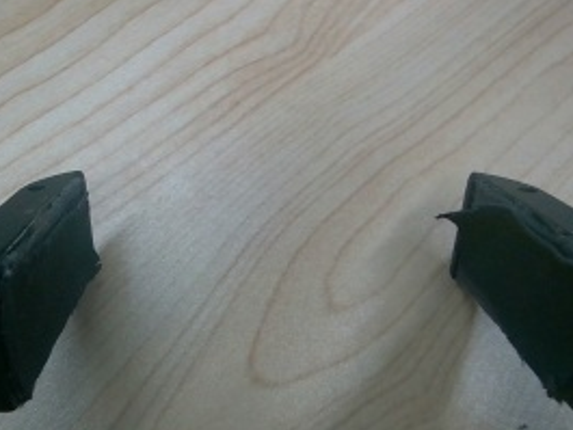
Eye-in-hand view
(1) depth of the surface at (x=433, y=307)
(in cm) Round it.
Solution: Around 10 cm.
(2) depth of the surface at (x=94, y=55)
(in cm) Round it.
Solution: Around 12 cm.
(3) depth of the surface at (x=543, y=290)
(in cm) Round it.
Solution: Around 7 cm.
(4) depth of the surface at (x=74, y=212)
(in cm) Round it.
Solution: Around 8 cm.
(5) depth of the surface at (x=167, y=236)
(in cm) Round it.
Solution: Around 10 cm.
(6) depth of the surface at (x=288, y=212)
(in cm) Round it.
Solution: Around 11 cm.
